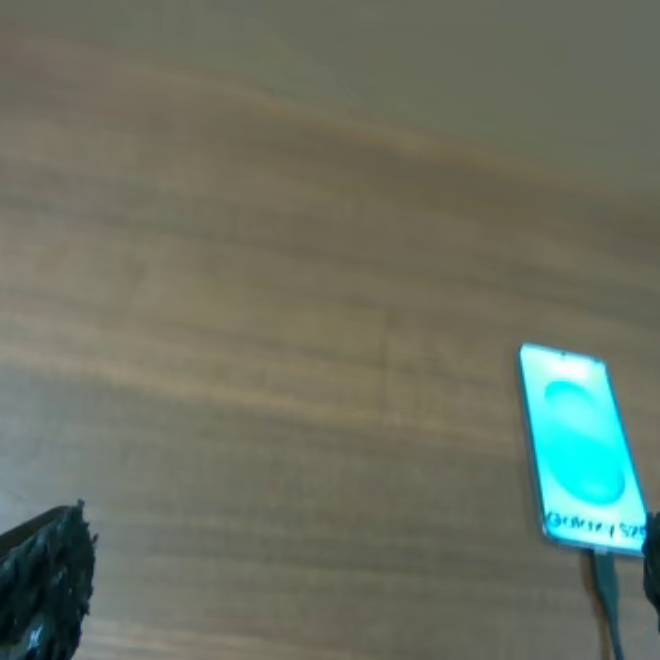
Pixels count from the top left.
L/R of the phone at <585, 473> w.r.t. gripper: right
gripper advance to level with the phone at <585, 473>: 21.6 centimetres
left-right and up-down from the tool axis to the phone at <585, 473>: right 12.5 centimetres, down 16.4 centimetres
